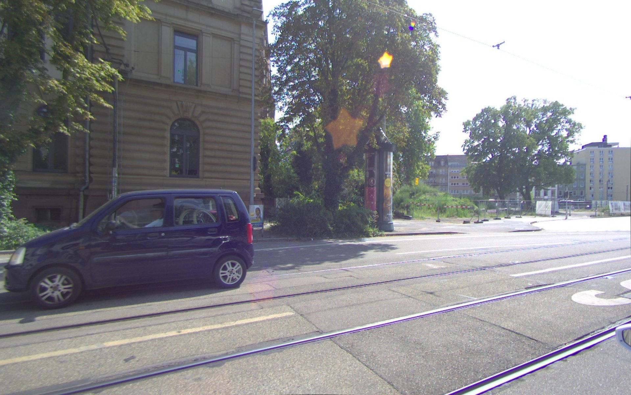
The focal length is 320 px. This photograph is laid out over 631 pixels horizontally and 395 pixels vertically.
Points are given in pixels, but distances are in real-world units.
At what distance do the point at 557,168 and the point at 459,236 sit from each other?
60606 mm

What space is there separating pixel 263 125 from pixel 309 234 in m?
11.0

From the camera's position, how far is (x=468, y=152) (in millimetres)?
66758

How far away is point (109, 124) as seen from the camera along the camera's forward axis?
15.4m

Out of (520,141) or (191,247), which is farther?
(520,141)

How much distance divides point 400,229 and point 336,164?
4.53 m

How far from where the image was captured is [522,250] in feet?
31.5

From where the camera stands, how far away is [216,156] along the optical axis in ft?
58.4

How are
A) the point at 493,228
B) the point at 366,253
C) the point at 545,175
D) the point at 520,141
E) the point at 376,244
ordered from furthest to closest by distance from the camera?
1. the point at 545,175
2. the point at 520,141
3. the point at 493,228
4. the point at 376,244
5. the point at 366,253

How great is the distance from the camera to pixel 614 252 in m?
9.34

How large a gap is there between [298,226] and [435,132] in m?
27.5

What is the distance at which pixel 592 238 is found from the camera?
12.7 metres

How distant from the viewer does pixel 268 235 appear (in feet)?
19.2

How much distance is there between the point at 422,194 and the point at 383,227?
3730 cm

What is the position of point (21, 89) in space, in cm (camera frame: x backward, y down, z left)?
(-923, -303, 846)

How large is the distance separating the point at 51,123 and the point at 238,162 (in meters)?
8.92

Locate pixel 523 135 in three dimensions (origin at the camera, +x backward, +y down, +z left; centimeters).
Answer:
(-5539, -1059, -3515)

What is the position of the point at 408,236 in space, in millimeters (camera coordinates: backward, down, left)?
(-13339, 1445, -3723)

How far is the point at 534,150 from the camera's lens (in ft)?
196

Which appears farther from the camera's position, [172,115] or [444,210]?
[444,210]

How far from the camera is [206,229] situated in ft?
17.6

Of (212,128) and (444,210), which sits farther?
(444,210)

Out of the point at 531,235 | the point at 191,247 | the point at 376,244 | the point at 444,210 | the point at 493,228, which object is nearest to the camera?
the point at 191,247
